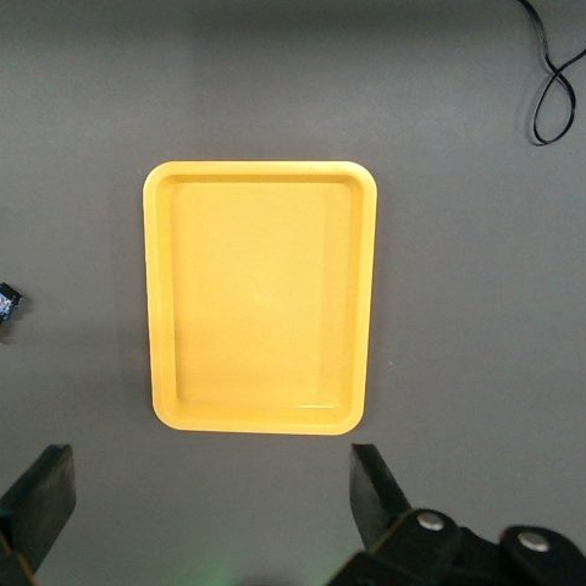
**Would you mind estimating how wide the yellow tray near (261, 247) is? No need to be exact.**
Around 0.27 m.

